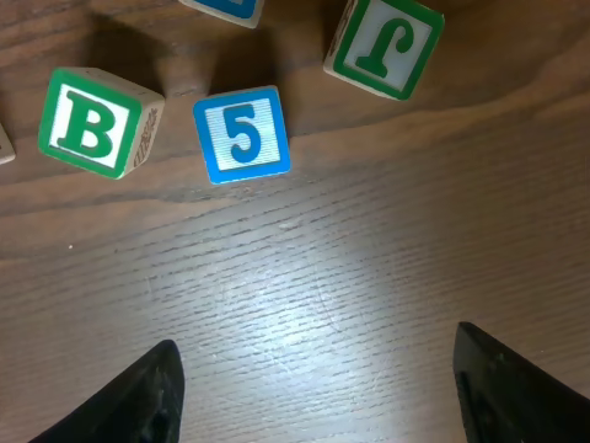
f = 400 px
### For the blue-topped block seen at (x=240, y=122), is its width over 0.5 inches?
Yes

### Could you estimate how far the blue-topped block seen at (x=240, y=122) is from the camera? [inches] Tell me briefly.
The blue-topped block seen at (x=240, y=122) sits 5.4 inches from the camera.

